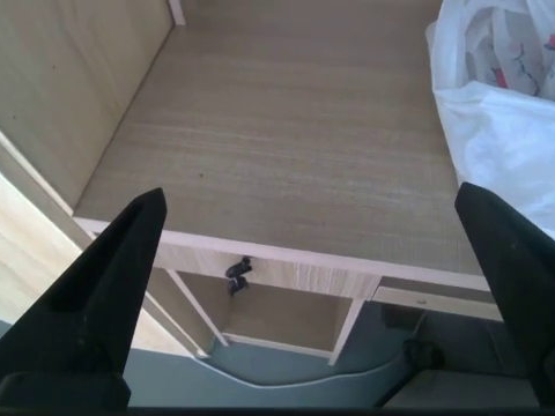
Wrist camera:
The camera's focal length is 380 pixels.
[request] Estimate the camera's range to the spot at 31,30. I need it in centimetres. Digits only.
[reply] 30.2
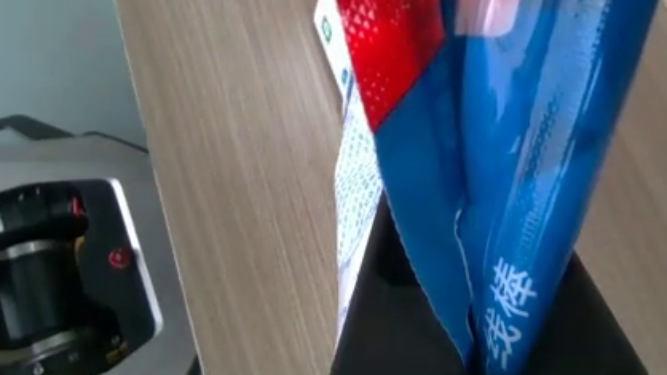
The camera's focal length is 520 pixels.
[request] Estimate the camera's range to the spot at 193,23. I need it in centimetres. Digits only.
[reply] 40.7
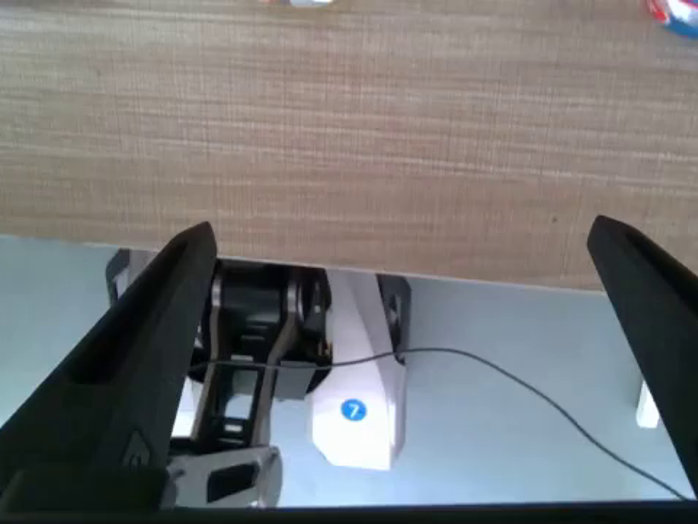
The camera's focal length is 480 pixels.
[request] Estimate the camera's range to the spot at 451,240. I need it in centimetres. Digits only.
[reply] 27.2
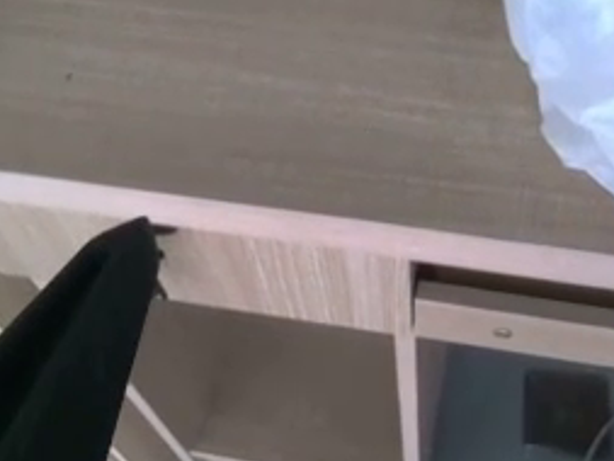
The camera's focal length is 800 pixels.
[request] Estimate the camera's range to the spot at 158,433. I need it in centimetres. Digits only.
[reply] 93.1
